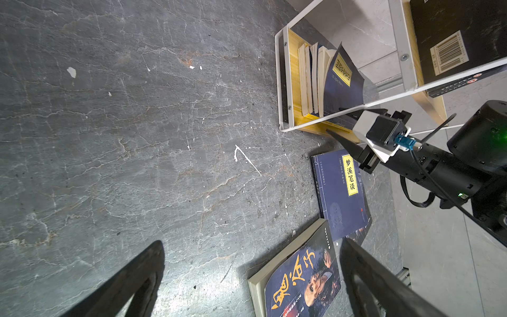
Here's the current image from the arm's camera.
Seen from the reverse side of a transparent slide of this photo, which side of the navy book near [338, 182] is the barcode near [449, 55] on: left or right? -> left
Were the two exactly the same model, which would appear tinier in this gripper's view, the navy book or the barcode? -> the navy book
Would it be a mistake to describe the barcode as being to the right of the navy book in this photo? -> no
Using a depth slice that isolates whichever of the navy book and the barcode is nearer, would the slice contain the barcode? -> yes
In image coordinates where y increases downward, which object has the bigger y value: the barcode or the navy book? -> the navy book
